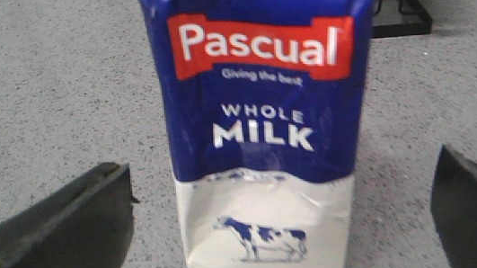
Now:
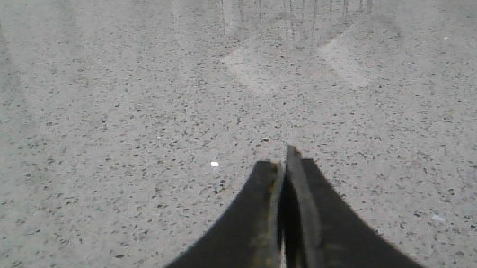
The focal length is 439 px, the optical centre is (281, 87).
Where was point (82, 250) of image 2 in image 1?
out of view
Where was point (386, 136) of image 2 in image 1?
out of view
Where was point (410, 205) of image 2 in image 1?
out of view
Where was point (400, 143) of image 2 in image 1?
out of view
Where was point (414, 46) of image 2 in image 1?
out of view
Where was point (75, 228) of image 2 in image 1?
out of view
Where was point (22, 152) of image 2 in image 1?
out of view
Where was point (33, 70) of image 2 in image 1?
out of view
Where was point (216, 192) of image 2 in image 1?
out of view
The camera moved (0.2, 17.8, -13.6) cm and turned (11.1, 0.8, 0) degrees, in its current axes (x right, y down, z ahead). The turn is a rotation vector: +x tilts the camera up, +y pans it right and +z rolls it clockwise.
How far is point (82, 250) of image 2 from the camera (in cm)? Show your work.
Same point in image 1: out of view, so can't triangulate
Estimated depth ~ 18.6 cm
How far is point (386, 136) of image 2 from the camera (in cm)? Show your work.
Same point in image 1: out of view, so can't triangulate
Estimated depth ~ 25.6 cm
